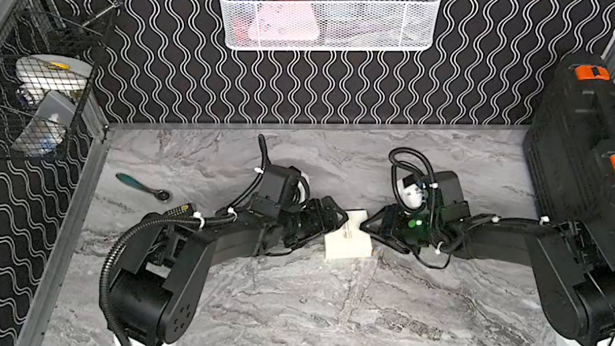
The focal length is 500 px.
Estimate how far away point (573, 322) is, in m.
0.536
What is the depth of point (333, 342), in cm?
89.5
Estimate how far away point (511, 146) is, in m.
1.204
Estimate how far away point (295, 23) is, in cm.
89.4
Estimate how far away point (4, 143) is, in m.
0.890
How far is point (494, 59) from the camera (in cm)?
112.4
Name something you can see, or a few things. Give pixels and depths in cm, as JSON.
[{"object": "cream drawer jewelry box", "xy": [350, 241], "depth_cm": 99.4}, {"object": "black tool case orange latches", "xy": [590, 179], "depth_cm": 83.9}, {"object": "pink triangle card", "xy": [290, 15], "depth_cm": 87.8}]
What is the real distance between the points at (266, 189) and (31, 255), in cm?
52.2
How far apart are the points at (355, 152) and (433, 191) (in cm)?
36.9
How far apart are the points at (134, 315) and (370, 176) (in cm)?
69.8
